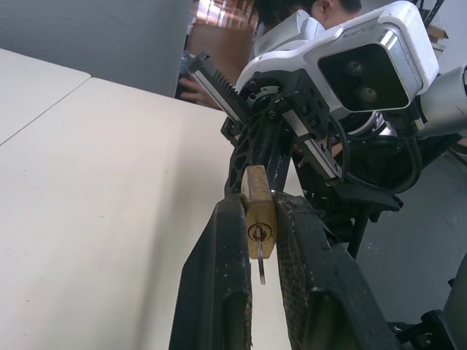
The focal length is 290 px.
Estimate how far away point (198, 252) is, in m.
0.071
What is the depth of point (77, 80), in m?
0.485
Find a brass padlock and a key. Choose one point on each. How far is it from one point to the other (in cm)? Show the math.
Brass padlock: at (257, 211), depth ~ 9.5 cm
Key: at (260, 257), depth ~ 9.9 cm
Gap in the image plane ~ 1.6 cm
Depth gap = 9.9 - 9.5 = 0.4 cm
Distance = sqrt(gap in the image plane**2 + depth gap**2) = sqrt(1.6**2 + 0.4**2) = 1.6 cm
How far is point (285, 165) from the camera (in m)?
0.158
